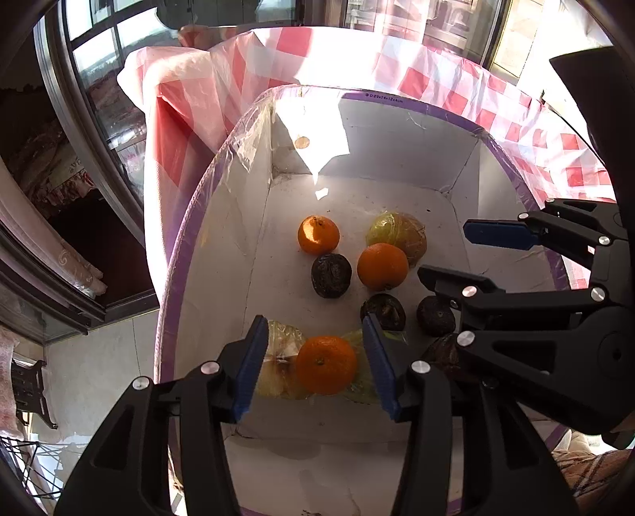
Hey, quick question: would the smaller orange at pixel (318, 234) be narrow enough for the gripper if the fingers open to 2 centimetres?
no
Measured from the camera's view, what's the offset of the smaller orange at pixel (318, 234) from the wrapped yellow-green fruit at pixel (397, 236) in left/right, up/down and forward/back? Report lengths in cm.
left 7.5, then up 0.0, then back 0.4
